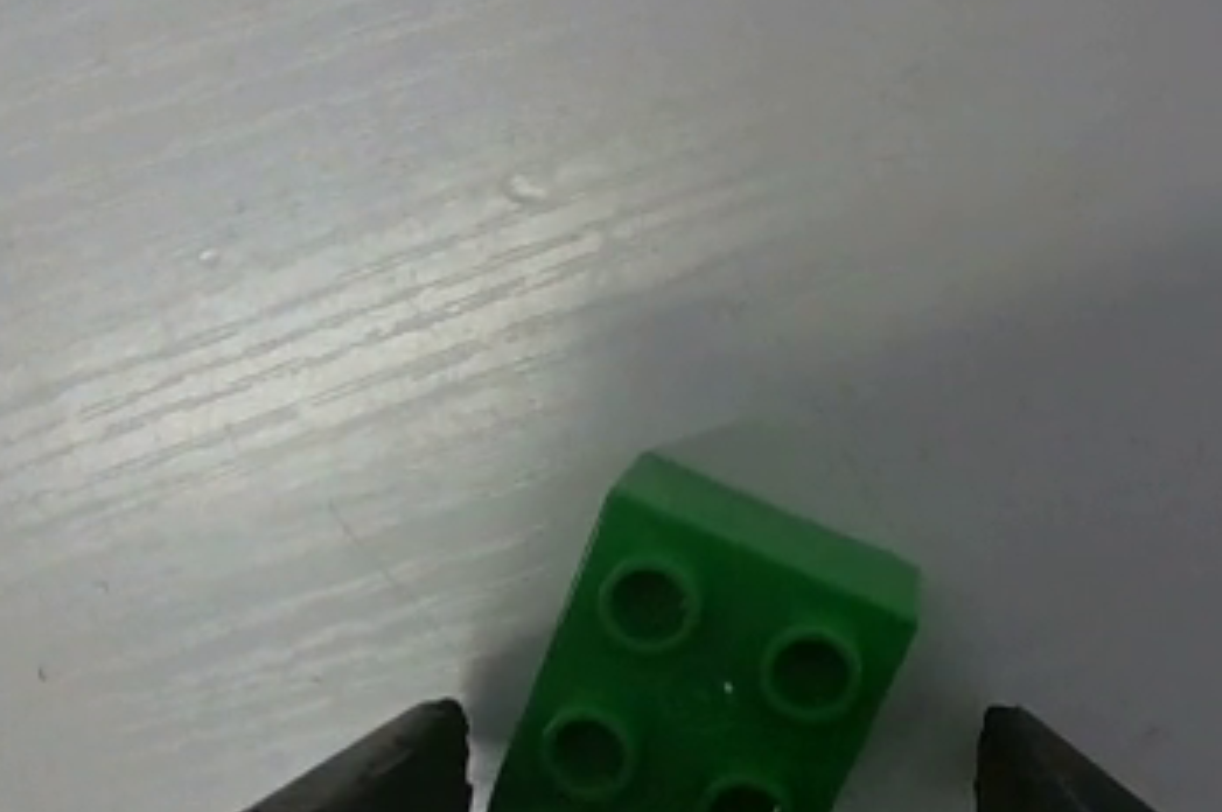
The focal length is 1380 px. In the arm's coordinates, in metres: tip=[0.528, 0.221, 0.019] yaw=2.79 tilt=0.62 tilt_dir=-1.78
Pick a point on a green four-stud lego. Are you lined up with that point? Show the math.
Green four-stud lego: pixel (709, 698)
Where the gripper would land if lowered vertically: (717, 744)
Gap right in the image ≈ 0.002 m
Gap up in the image ≈ 0.012 m
Image right, in the arm's axes = (cos(yaw), sin(yaw)) = (cos(2.79), sin(2.79)) = (-0.939, 0.344)
Image up, in the arm's axes = (-sin(yaw), cos(yaw)) = (-0.344, -0.939)
Move = gap right × image right + gap up × image up = 0.002 × (-0.939, 0.344) + 0.012 × (-0.344, -0.939) = (-0.006, -0.011) m
Goal = tip + move = (0.528, 0.221) + (-0.006, -0.011) = (0.522, 0.210) m
Length of the move = √((-0.006)² + (-0.011)²) = 0.013 m
Lined up (within 0.02 m)? 0.013 < 0.02, so yes
